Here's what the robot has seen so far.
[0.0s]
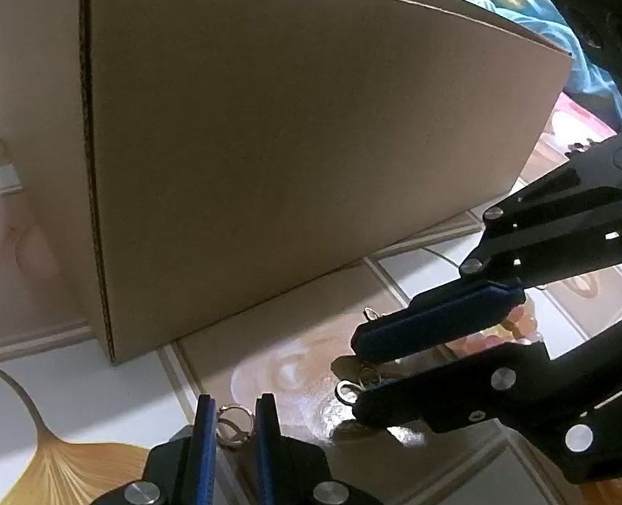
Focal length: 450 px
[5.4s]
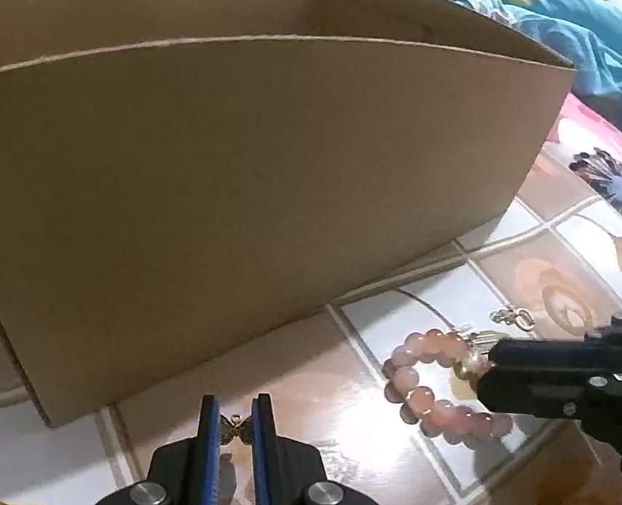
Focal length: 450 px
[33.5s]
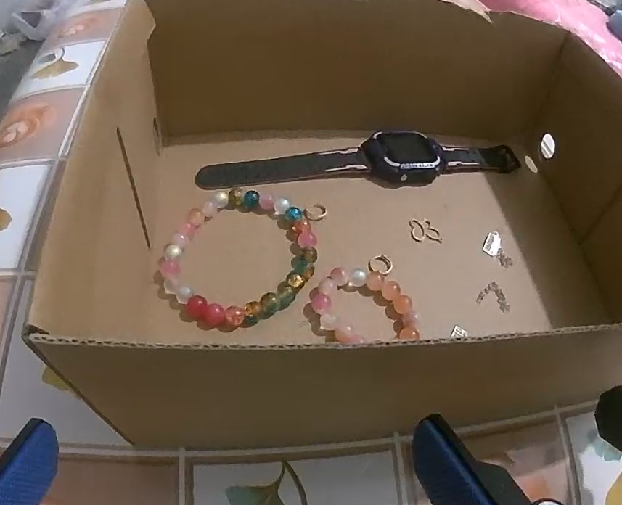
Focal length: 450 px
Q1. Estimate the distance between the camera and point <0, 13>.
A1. 47.9in

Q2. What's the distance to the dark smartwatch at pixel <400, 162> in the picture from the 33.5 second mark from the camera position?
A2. 11.1in

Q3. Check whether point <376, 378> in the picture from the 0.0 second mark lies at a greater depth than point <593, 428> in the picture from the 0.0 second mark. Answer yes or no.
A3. yes

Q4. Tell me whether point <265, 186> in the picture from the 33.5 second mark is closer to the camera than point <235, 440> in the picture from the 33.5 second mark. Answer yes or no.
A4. no

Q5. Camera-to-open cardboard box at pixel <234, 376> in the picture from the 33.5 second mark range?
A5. 4.1in

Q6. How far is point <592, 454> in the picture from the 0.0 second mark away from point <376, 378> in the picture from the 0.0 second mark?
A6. 3.3in

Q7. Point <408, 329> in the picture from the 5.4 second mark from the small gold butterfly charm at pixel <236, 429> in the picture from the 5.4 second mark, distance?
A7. 3.4in

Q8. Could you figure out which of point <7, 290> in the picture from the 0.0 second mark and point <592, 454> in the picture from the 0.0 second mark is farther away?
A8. point <7, 290> in the picture from the 0.0 second mark

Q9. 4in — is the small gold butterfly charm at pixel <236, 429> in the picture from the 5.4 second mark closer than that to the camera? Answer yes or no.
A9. no

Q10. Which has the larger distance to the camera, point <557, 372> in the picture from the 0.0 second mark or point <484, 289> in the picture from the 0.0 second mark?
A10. point <484, 289> in the picture from the 0.0 second mark

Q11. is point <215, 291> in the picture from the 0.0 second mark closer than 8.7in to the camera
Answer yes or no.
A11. yes

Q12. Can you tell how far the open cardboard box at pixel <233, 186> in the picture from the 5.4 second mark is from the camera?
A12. 3.9in

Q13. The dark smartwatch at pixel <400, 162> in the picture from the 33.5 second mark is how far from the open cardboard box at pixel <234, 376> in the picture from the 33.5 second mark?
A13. 8.4in

